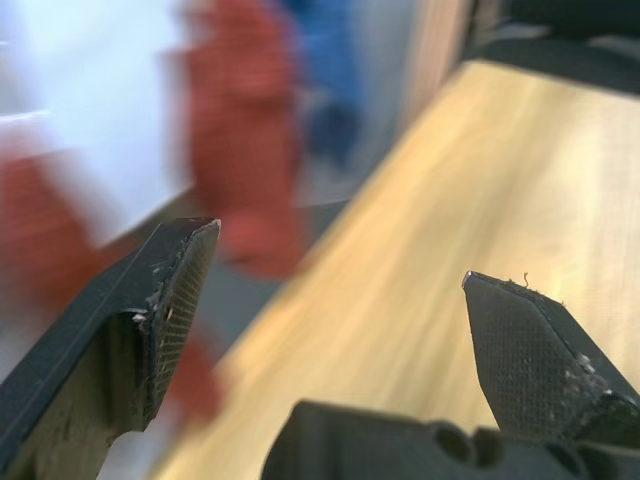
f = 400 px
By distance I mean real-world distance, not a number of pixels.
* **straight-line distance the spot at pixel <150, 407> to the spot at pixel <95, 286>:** 24 mm
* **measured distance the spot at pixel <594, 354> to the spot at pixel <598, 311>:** 243 mm
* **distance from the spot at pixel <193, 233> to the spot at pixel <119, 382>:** 30 mm
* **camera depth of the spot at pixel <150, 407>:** 70 mm
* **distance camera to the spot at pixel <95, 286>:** 65 mm
